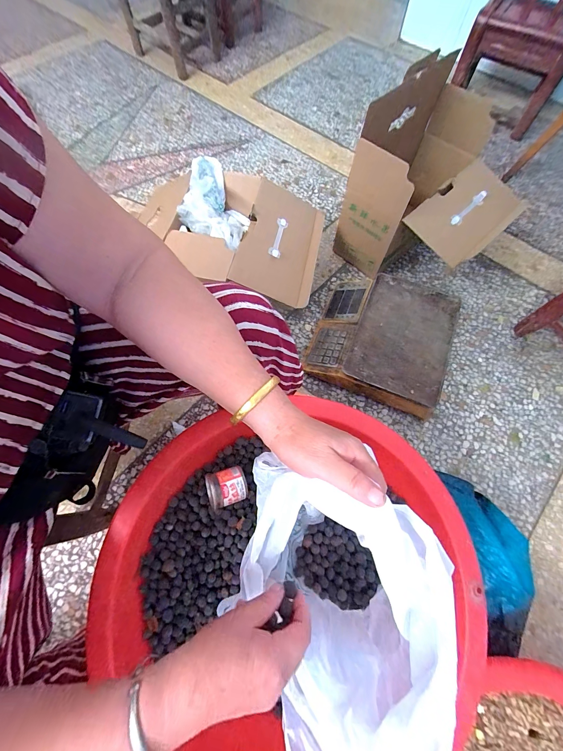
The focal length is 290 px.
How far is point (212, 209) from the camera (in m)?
0.740
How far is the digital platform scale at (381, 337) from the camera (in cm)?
77.8
